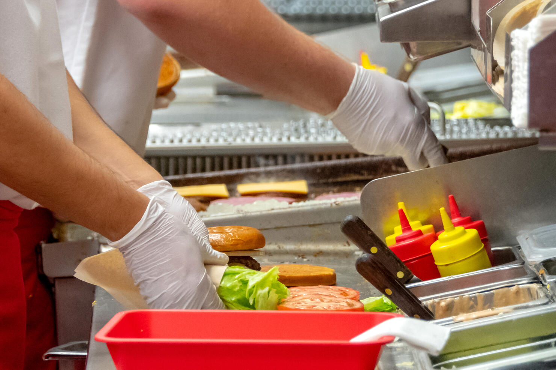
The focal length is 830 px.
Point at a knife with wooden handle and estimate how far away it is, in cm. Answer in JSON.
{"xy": [391, 287], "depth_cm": 92.6}
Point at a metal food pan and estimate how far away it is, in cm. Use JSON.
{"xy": [487, 303], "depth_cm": 96.2}
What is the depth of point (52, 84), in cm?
109.8
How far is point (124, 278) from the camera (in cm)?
105.4
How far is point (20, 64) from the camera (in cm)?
103.4
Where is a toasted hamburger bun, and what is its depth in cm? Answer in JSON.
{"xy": [303, 275], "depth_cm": 112.8}
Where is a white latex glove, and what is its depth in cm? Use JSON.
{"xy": [388, 120], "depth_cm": 130.1}
